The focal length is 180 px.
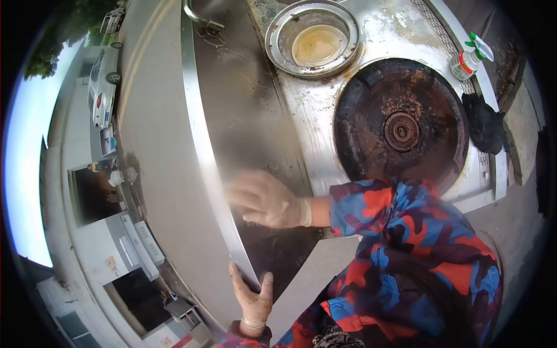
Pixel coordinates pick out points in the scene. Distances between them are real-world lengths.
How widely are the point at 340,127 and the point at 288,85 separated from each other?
9.76 inches

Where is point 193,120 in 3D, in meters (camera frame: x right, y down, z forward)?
(-0.158, -0.098, 0.294)

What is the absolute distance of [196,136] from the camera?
0.964ft

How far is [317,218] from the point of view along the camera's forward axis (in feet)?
1.072

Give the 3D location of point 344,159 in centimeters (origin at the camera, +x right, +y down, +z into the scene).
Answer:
(17.6, -3.6, 44.6)

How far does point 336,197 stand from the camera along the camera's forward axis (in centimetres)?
32.7

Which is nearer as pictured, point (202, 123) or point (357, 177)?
point (202, 123)

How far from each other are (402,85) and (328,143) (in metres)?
0.301

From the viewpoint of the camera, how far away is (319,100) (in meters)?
0.515

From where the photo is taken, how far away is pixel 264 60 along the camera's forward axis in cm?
51.5

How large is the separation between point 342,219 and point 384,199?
86 mm

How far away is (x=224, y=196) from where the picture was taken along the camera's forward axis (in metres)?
0.283

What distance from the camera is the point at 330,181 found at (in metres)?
0.550

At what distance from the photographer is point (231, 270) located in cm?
30.4

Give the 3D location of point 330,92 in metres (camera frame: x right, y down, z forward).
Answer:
(0.161, -0.250, 0.493)

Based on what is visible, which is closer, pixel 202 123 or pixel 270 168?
pixel 202 123

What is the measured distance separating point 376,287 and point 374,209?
14.3cm

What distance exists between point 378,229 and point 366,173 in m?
0.172

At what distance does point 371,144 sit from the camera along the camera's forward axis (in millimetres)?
471

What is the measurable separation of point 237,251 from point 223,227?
0.052 m
